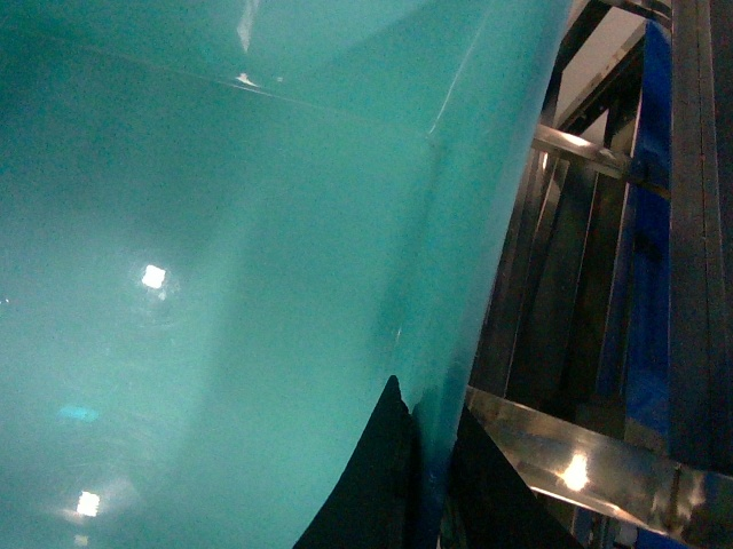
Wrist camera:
depth from camera for the bin wall located at (229, 286)
(Unit: cm) Answer: 17.9 cm
If you measured straight from the spot at pixel (385, 135) to the bin wall located at (229, 286) with a ruler, what would you get, in cm? Answer: 8.7 cm
Compute the depth of the spot at pixel (325, 126) in camera coordinates. (Unit: cm) Answer: 18.7 cm
How far does the camera sit from the spot at pixel (546, 435), in cm? Answer: 22.4 cm
